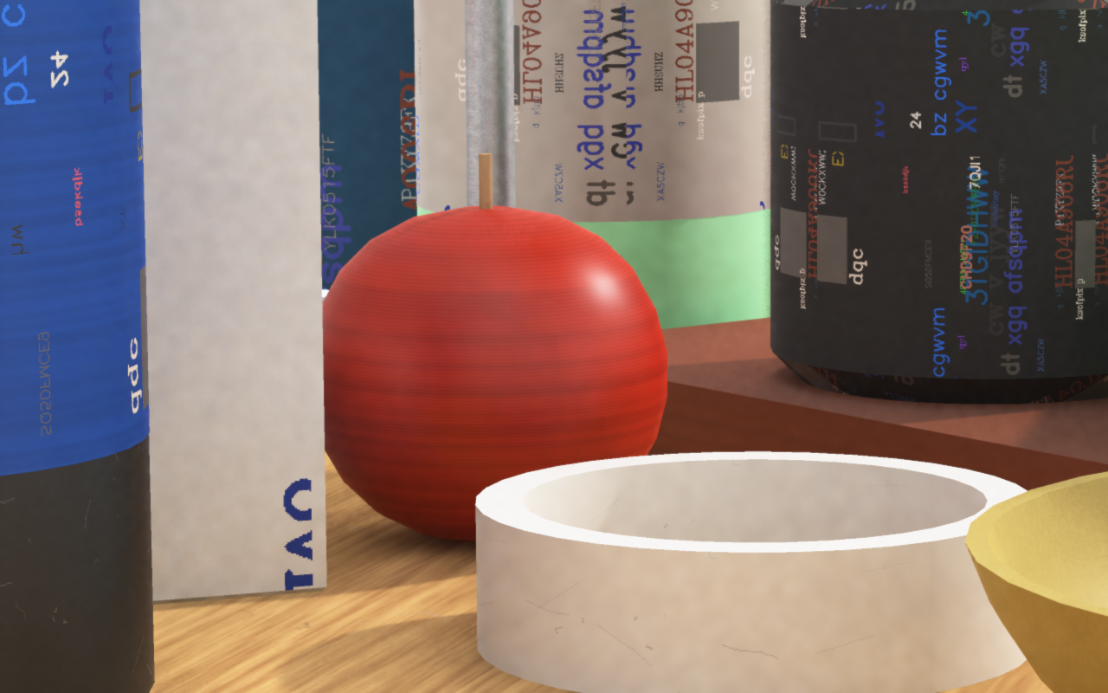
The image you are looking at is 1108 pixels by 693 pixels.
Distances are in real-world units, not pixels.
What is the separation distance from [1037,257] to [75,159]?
0.833 ft

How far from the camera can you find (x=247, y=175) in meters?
0.681

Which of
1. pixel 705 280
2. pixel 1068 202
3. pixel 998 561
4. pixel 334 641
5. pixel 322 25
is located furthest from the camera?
pixel 322 25

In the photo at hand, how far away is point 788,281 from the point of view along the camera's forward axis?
2.655 feet

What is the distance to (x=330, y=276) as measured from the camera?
1.039 m

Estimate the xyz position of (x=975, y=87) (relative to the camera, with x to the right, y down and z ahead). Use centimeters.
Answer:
(8.2, -5.1, 77.6)

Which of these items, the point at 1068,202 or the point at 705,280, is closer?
the point at 1068,202

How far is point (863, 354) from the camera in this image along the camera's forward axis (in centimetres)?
79.2

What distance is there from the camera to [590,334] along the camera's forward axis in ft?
2.345

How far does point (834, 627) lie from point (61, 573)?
0.386 ft

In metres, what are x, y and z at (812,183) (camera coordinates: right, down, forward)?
(0.052, -0.033, 0.798)

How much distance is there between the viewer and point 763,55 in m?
0.929

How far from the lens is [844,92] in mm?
788

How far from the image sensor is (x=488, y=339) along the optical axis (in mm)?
708

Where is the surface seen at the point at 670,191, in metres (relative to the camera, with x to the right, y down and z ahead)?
(0.027, -0.036, 0.914)

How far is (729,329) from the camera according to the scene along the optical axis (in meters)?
0.901

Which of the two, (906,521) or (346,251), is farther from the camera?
(346,251)

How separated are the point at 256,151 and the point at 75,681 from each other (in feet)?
0.396

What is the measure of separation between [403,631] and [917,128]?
0.176 meters

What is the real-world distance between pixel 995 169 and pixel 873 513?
120 mm

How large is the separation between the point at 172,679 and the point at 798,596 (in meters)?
0.102

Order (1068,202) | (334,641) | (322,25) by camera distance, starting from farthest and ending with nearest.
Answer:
1. (322,25)
2. (1068,202)
3. (334,641)
